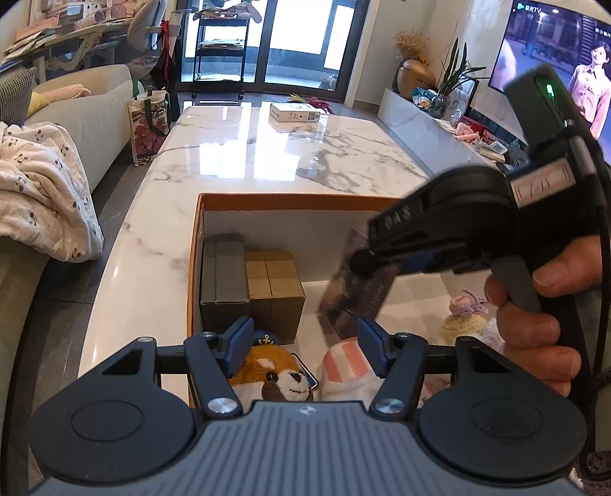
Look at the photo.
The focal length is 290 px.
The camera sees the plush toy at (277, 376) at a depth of 0.174 meters.
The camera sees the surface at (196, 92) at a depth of 2.040 meters.
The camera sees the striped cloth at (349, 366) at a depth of 0.186 meters.
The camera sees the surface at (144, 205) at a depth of 0.361 meters.
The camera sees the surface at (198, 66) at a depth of 1.935 meters.
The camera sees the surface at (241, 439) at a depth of 0.048 meters.
